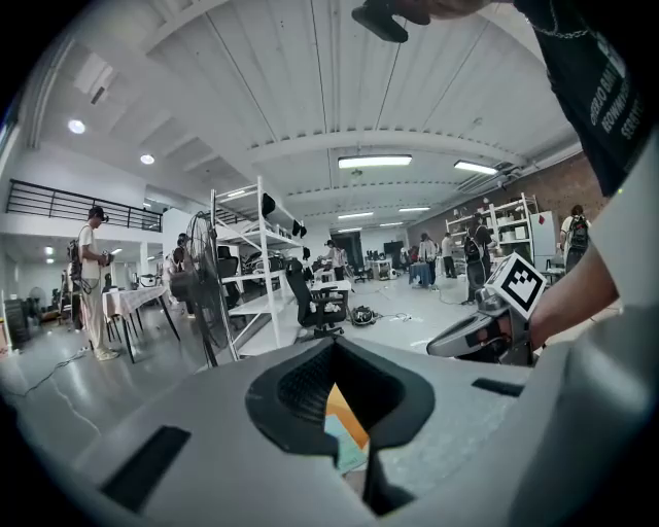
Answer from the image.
Say whether the surface at (262, 266) sits closer to the lens than the surface at (256, 191) does.
[1] Yes [2] No
Answer: 2
The surface at (357, 258) and the surface at (460, 277): which one is nearer to the camera?
[1] the surface at (460, 277) [2] the surface at (357, 258)
Answer: 1
In this image, is the surface at (392, 290) over 9 m away from the camera?
[1] No [2] Yes
Answer: 1
distance camera the surface at (241, 164)
[1] 1.97 m [2] 1.11 m [3] 0.63 m [4] 0.36 m
Answer: 1
